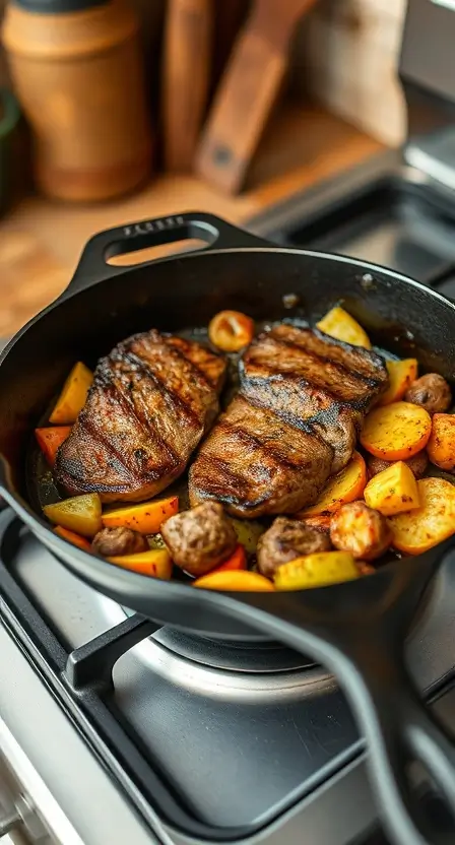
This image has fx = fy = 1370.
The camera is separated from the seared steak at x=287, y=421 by 83.3 centimetres.
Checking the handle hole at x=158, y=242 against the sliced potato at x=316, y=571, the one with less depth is the sliced potato.
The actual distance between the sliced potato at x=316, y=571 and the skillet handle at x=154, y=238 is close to 28.5 centimetres.
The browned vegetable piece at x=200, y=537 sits 73.6 centimetres from the camera.
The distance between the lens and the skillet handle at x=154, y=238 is 89.6 centimetres.
